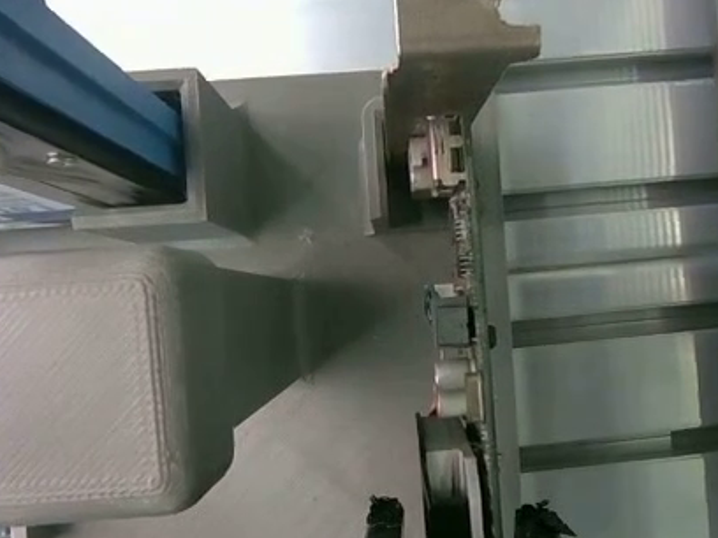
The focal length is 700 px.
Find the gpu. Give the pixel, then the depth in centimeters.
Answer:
(461, 341), 13.9 centimeters

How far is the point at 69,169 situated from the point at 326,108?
0.303ft

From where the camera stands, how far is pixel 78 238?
21.5 centimetres

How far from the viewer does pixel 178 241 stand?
8.47 inches

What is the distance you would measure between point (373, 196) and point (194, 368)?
4.33 inches

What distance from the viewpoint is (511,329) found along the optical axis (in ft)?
0.70

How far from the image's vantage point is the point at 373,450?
0.692 feet

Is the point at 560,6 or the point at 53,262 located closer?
the point at 53,262

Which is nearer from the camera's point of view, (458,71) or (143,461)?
(143,461)

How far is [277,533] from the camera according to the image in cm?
21.2

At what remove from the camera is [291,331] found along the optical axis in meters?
0.21

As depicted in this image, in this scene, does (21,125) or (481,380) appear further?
(481,380)

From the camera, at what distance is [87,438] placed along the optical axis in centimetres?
7.2

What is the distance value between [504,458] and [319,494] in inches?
2.29

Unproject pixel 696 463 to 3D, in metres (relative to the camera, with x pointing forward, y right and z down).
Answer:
(0.208, 0.107, 0.062)

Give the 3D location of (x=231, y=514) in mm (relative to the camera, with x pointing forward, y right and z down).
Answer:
(212, -39, 75)

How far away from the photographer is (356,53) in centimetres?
22.0

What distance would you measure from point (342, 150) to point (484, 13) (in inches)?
4.97
